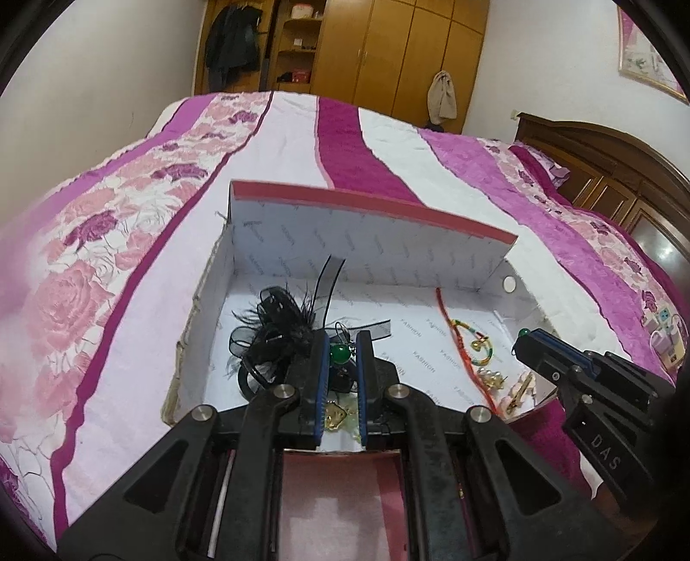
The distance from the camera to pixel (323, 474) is 0.114 m.
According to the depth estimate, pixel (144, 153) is 0.482 m from the camera.
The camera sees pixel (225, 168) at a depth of 0.429 m.
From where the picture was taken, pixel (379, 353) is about 0.187 m away.
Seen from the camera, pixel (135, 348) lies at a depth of 0.139 m.
